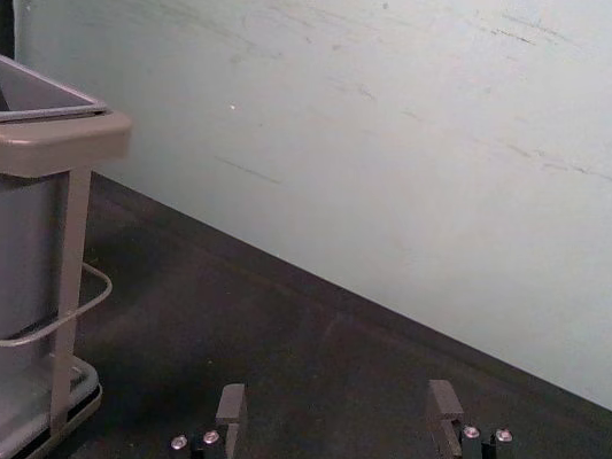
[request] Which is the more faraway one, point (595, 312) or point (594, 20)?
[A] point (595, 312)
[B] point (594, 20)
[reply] [A] point (595, 312)
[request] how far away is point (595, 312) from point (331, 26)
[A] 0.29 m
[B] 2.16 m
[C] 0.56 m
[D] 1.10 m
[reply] [C] 0.56 m
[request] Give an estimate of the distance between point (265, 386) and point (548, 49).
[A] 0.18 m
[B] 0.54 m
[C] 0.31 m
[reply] [B] 0.54 m
